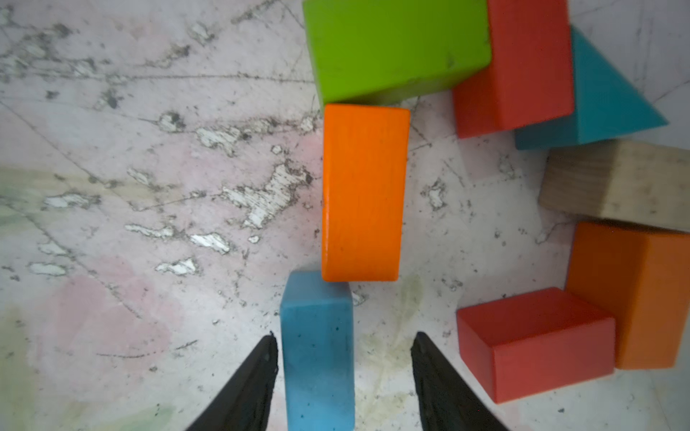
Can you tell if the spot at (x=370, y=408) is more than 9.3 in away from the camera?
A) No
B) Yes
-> A
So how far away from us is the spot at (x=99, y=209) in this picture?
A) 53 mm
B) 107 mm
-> B
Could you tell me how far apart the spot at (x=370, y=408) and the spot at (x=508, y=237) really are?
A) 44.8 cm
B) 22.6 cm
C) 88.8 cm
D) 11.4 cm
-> D
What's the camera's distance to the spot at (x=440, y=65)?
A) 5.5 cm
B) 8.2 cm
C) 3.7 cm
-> B
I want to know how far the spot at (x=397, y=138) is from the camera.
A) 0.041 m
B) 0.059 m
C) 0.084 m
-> C
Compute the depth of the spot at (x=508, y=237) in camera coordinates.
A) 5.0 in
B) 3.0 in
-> A
